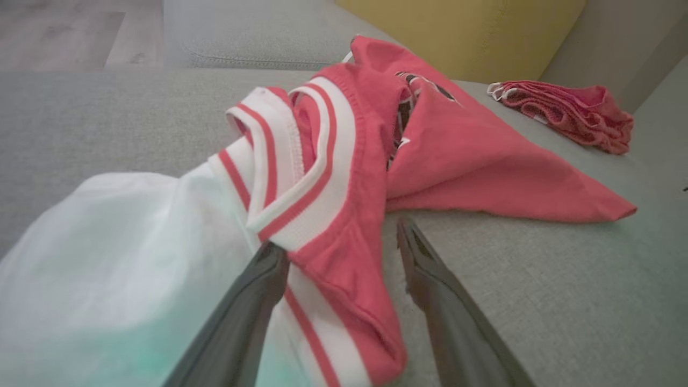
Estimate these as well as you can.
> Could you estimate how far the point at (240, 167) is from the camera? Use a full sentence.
The point at (240, 167) is at a depth of 10.0 centimetres.
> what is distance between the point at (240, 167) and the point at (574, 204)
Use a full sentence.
The point at (574, 204) lies at a distance from the point at (240, 167) of about 22.4 centimetres.
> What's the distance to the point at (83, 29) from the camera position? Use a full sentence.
Seen from the camera, the point at (83, 29) lies at a depth of 123.7 centimetres.
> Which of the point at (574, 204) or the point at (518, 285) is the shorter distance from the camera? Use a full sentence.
When the point at (574, 204) and the point at (518, 285) are compared by distance to the camera, the closer is the point at (518, 285).
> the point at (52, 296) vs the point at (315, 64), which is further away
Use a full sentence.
Given the point at (52, 296) and the point at (315, 64), the farther one from the lens is the point at (315, 64).
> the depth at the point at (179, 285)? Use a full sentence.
The z-distance from the camera to the point at (179, 285) is 8.0 centimetres.
